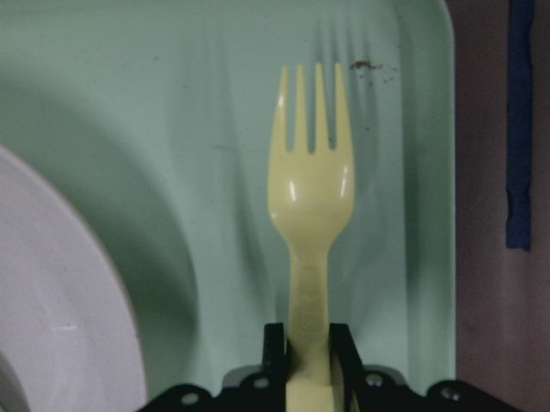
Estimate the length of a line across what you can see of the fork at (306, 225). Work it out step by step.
Actual size ≈ 2.5 cm
Endpoints: (274, 225), (345, 225)
Size in the image = 345 - 274 = 71 px
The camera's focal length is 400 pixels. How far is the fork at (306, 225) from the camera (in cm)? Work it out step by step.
Distance from the camera = focal length · actual size / size in the image = 400 · 2.5 / 71 = 14.1 cm
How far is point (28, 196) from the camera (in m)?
0.139
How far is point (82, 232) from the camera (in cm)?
12.3
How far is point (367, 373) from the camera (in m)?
0.115
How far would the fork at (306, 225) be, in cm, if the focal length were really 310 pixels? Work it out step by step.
Distance from the camera = focal length · actual size / size in the image = 310 · 2.5 / 71 = 10.9 cm
